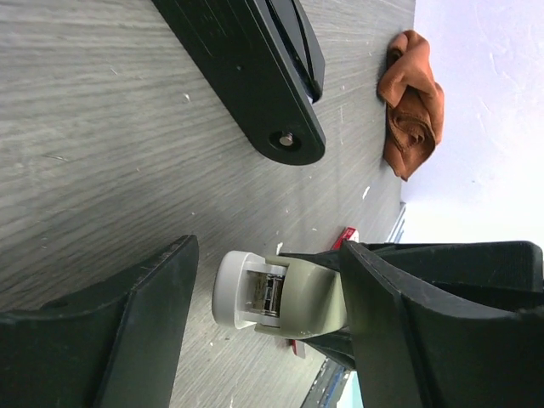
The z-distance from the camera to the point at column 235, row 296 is 12.6 cm.
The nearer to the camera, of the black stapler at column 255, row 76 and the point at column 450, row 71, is the black stapler at column 255, row 76.
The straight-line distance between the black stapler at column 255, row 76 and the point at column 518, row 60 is 61.7 cm.
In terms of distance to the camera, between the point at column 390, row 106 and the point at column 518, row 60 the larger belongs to the point at column 518, row 60.
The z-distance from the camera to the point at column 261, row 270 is 13.5 cm.
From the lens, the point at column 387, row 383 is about 8.8 cm away.
